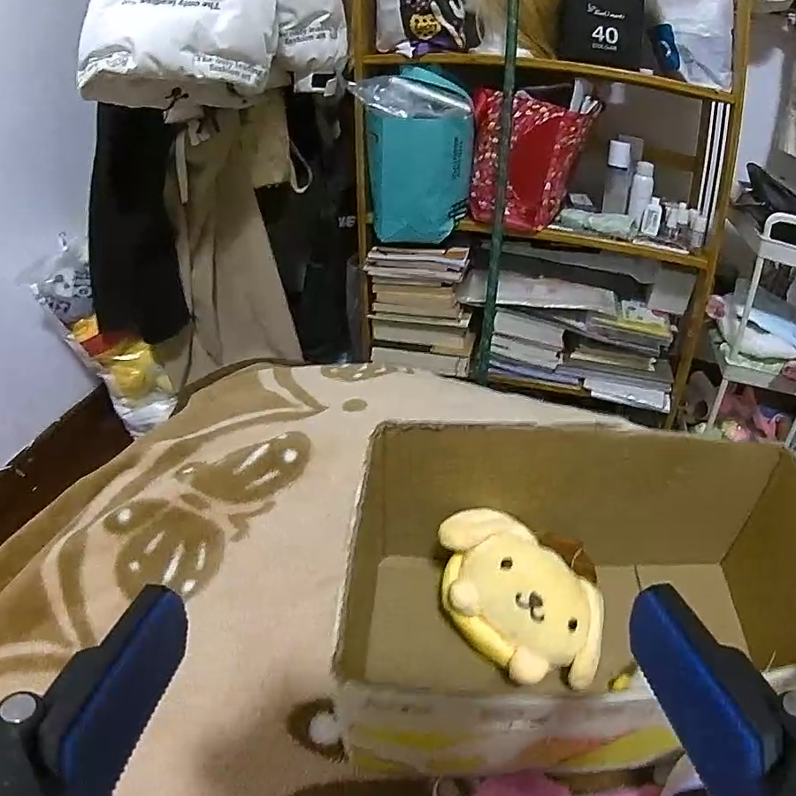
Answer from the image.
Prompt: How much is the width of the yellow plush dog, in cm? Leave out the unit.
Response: 6.6

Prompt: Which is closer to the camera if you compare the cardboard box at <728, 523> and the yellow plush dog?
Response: yellow plush dog

